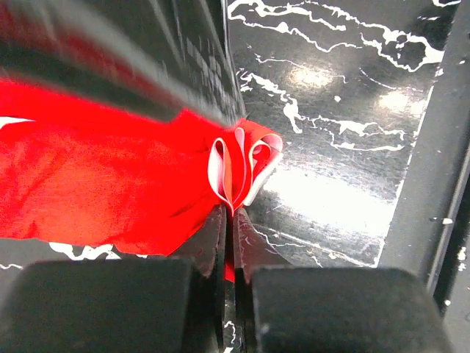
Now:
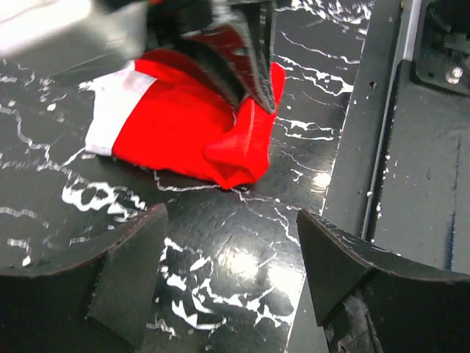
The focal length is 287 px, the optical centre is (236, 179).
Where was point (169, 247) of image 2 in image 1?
hidden
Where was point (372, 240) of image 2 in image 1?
[447, 303]
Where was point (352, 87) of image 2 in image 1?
[441, 53]
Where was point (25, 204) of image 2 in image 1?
[11, 255]
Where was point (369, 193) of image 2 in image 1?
[446, 221]
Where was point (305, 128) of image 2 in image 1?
[361, 132]
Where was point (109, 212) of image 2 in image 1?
hidden
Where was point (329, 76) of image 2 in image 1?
[404, 35]
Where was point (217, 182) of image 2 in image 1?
moved
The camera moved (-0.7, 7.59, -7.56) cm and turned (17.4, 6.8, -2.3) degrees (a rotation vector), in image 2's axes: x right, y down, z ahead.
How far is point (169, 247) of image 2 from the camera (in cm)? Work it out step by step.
In image 1: hidden, so can't triangulate
Estimated depth ≈ 21.6 cm
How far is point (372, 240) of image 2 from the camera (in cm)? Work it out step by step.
In image 1: (447, 303)
Lens distortion: small
With the camera's turn undone = (447, 303) rotated by (-17.4, -6.8, 2.3) degrees = (427, 419)
Disparity in y = 419 - 240 = 179 px
Pixels from centre = 419 - 179 = 240 px
Depth = (focal length * move down - pixels from centre * move ahead) / disparity = (287 * 7.59 - 240 * (-7.56)) / 179 = (2178.33 - (-1814.4)) / 179 = 3992.73 / 179 = 22.3 cm
